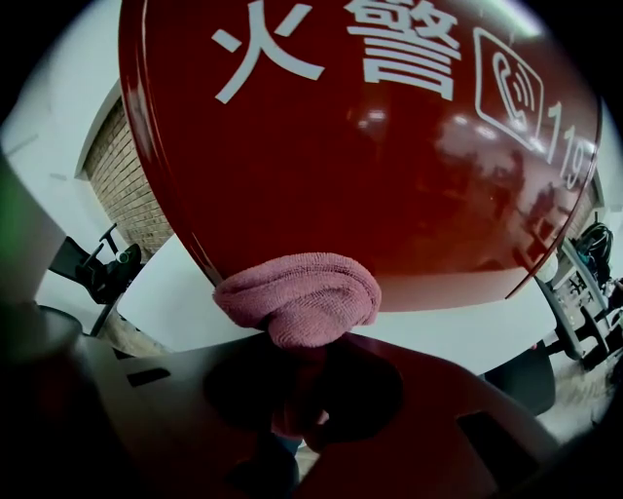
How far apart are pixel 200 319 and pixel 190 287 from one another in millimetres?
62

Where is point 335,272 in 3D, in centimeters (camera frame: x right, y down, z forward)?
(1.7, 1.1, 9.3)

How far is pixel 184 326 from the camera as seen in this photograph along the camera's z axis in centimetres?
16.0

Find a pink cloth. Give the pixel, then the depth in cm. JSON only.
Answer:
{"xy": [297, 297], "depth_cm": 8.9}

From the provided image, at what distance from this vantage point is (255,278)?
0.293ft

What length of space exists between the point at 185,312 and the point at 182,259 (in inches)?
4.61

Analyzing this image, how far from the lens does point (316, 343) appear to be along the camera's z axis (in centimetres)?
8.1

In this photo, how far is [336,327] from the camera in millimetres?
86

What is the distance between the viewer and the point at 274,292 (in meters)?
0.088

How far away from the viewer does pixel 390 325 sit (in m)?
0.160

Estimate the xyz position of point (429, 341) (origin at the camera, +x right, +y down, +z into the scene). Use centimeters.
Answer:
(15.5, 11.2, 14.2)

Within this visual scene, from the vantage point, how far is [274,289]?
88 millimetres

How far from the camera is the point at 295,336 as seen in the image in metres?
0.078

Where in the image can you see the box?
[370,155]
